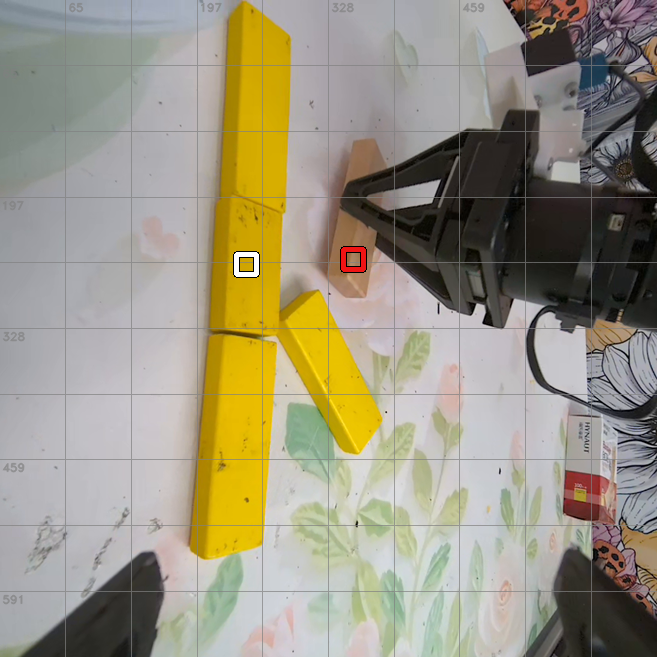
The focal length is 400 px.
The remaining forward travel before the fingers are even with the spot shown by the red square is 17 cm.
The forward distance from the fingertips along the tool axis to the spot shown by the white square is 12 cm.
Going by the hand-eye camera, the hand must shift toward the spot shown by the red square up.
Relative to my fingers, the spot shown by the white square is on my left.
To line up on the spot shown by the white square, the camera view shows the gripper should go up.
